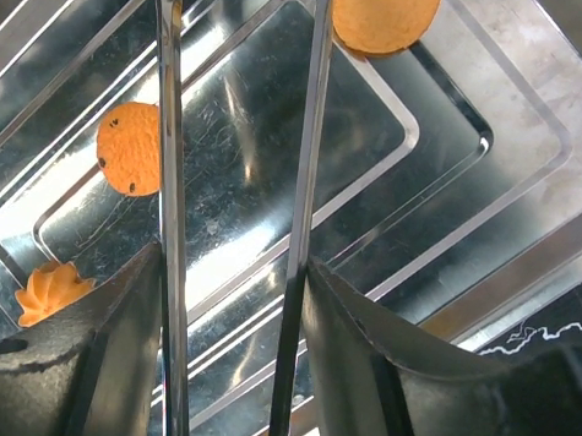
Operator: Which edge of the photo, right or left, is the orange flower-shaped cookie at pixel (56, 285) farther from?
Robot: right
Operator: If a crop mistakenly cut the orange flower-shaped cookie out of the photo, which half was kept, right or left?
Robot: right
